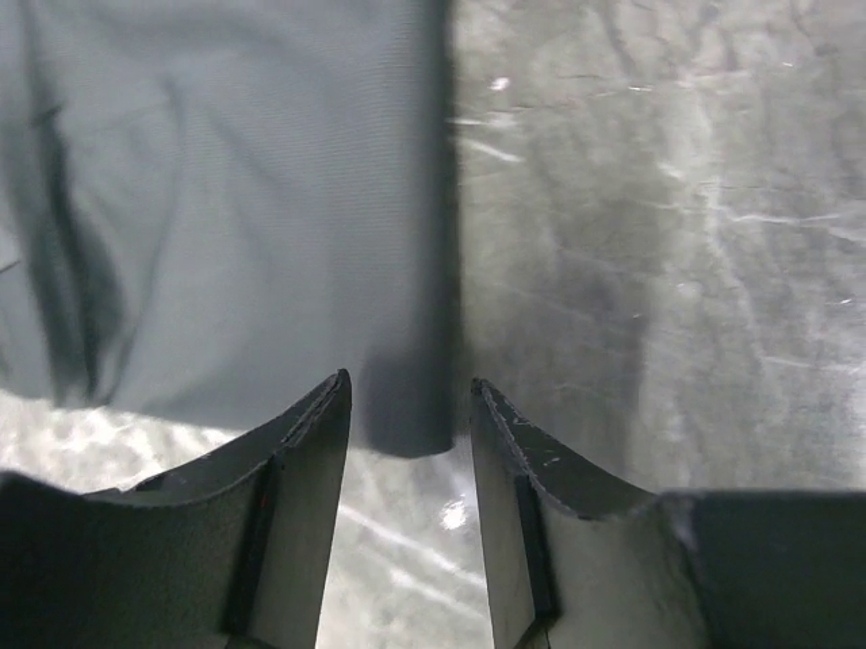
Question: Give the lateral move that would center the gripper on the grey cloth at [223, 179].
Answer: 71 mm to the left.

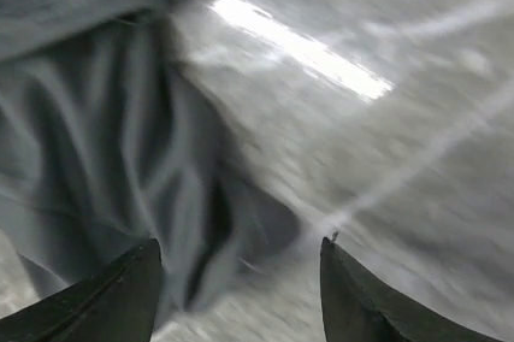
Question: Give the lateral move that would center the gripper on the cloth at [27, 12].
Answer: 78 mm to the left.

